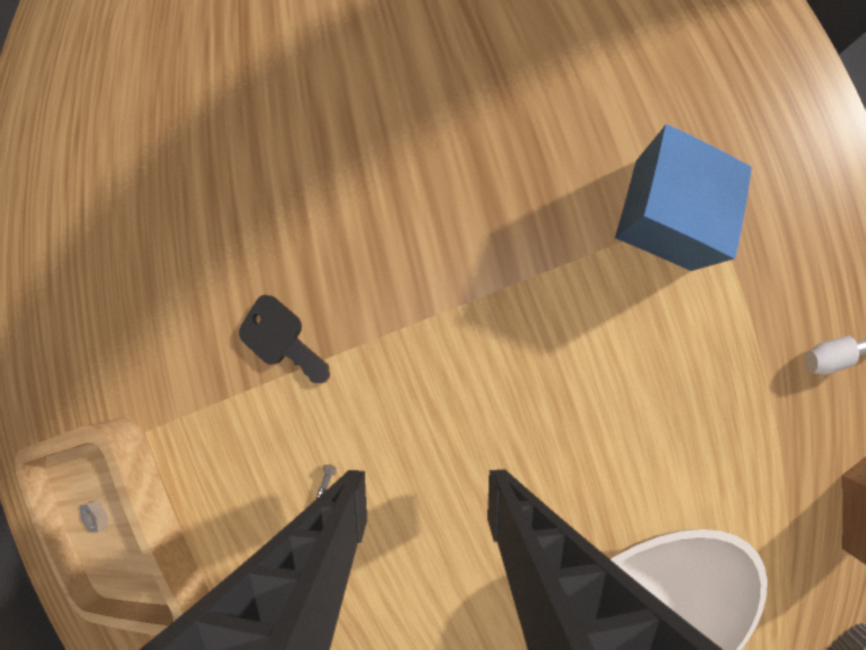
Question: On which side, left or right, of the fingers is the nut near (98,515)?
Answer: left

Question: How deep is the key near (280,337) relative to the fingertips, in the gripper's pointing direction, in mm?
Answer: around 28 millimeters

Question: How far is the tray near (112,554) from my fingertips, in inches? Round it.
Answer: around 8 inches

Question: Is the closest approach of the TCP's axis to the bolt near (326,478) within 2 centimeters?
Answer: no

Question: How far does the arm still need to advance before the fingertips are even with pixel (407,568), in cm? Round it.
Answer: around 2 centimeters

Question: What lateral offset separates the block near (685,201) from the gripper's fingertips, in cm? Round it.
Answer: 7 centimeters right

